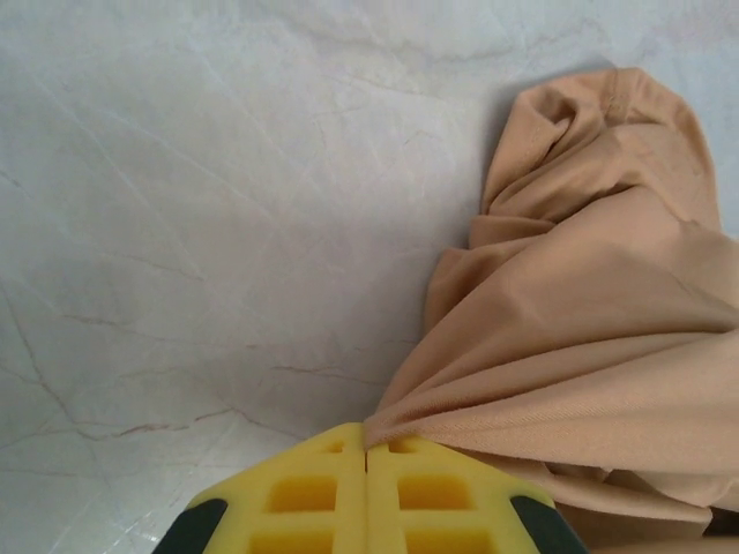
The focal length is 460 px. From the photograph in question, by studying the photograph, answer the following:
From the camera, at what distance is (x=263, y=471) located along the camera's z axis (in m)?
0.069

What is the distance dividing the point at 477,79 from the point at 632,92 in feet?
0.314

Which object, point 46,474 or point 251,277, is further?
point 251,277

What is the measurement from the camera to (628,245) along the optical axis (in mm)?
165

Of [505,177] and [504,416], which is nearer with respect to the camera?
[504,416]

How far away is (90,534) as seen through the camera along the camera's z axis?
10.4 cm

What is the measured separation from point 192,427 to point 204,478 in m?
0.014

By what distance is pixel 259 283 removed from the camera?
0.422ft

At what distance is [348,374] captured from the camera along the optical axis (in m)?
0.143

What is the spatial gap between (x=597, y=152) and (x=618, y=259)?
5.0cm

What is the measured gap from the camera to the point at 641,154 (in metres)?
0.206

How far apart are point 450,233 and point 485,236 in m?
0.013

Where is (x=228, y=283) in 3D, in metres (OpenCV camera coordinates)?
(-0.037, 0.001, 0.124)

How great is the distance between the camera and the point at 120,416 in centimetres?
10.8

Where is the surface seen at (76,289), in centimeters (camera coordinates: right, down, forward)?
(-6.7, 0.2, 10.5)

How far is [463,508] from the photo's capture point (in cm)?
6.6

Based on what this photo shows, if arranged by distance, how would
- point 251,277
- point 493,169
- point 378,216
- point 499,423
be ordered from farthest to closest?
1. point 493,169
2. point 378,216
3. point 251,277
4. point 499,423

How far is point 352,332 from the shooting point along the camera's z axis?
5.68 inches

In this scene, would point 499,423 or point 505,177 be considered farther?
point 505,177

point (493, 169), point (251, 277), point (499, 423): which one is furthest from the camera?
point (493, 169)

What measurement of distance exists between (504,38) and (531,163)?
0.056 m

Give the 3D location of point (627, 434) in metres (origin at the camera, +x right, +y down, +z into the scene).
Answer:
(0.061, 0.036, 0.104)
